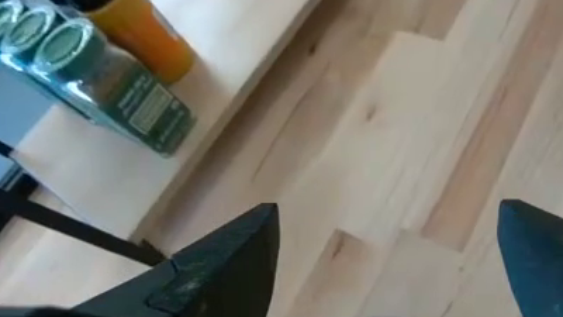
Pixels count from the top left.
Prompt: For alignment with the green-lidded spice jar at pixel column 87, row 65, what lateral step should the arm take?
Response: Best guess: 16.9 cm to the left.

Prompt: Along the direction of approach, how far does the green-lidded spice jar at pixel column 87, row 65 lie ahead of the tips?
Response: 18.4 cm more.

